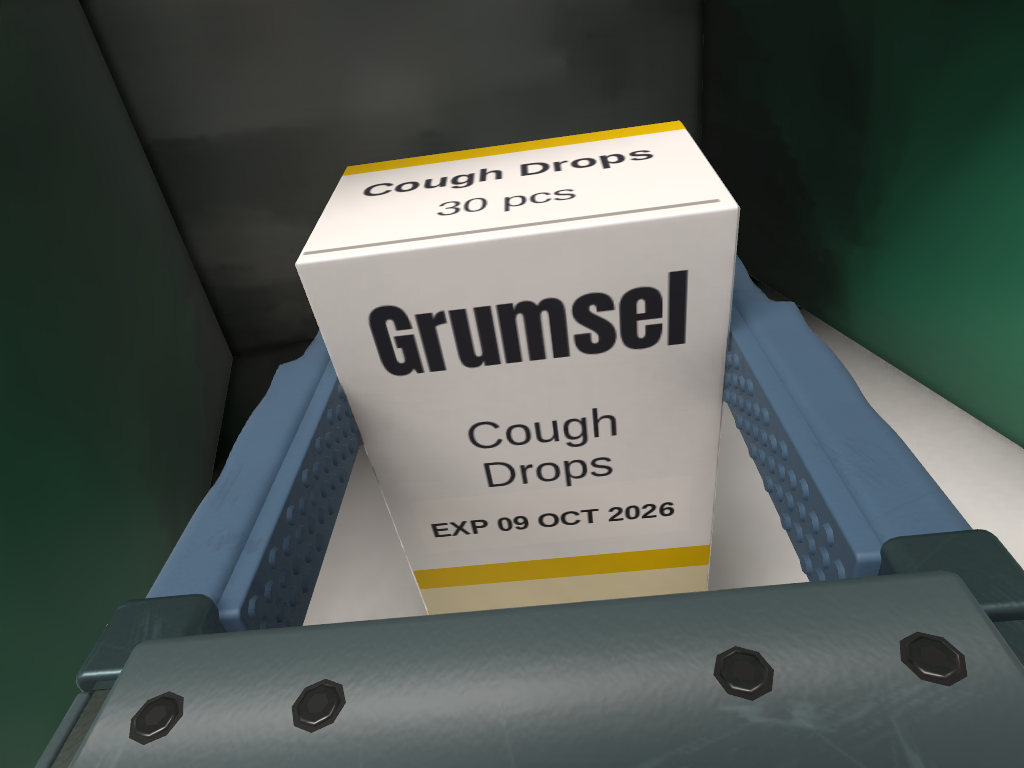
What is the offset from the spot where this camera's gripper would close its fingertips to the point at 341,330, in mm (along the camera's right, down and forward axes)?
(-35, 14, -49)

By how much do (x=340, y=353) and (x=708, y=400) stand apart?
0.071 metres

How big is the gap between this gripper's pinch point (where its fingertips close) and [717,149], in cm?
29.4

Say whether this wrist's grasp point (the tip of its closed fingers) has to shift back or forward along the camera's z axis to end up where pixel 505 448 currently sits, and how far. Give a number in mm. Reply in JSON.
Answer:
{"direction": "back", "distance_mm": 30}

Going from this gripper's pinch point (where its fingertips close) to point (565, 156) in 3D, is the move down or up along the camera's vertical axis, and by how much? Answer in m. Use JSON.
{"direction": "up", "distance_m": 0.022}

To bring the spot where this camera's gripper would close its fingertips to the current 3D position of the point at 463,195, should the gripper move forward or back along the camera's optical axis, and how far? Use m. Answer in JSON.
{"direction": "back", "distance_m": 0.045}

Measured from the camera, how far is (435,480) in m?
0.142

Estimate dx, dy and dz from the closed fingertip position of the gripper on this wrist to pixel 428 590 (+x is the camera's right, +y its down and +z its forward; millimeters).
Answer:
(-26, 77, 1)

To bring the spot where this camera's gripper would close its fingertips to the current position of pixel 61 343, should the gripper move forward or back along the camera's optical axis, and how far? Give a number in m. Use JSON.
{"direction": "forward", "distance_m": 0.036}

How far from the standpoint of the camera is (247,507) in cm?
9.7

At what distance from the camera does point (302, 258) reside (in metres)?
0.110

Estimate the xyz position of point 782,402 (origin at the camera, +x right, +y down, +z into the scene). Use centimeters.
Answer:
(4.2, 0.3, 10.1)

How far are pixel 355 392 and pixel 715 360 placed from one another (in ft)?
0.226

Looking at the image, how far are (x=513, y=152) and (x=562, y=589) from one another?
0.106 meters

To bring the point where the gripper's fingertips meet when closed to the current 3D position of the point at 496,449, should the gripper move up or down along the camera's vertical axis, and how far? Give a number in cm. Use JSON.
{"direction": "down", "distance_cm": 3.7}

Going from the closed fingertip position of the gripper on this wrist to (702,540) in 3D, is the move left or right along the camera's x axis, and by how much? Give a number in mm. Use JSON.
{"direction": "right", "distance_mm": 40}

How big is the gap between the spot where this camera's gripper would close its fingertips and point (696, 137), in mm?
308

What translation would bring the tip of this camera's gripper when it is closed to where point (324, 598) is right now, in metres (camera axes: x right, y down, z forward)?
(-0.073, 0.102, 0.073)

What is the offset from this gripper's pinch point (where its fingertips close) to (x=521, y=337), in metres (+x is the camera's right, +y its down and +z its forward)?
(-0.003, 0.015, -0.048)

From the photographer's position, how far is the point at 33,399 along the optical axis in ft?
0.587
